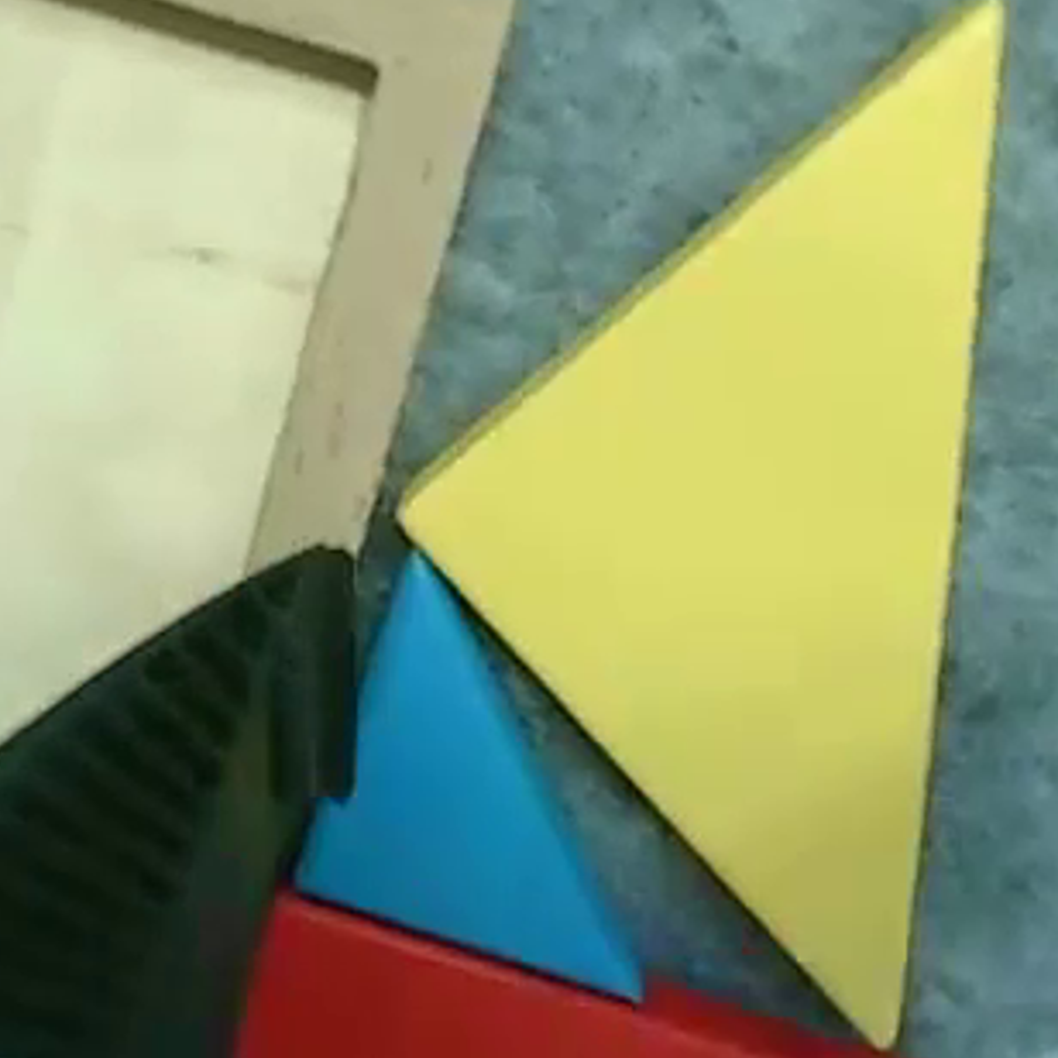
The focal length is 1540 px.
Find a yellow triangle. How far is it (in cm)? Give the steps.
Position in the image: (699, 523)
Opposite edges: (431, 468), (954, 523)
Size in pixels = √((954 − 431)² + (523 − 468)²) = 526 px
Physical size ≈ 4.5 cm
Depth = focal length × physical size ÷ size in pixels = 1540 × 4.5 ÷ 526 = 13.2 cm
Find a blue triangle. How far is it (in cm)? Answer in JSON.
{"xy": [448, 843], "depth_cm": 13.8}
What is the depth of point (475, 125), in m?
0.129
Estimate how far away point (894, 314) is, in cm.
13.1
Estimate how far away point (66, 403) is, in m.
0.137
